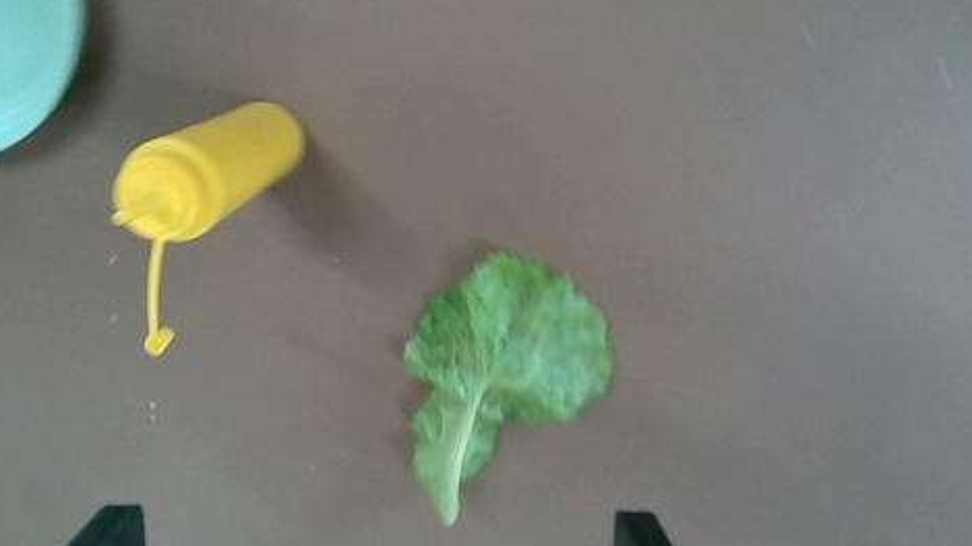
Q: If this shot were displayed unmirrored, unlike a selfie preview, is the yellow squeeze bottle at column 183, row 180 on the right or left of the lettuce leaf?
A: left
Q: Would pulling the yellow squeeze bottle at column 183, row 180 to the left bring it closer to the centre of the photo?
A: no
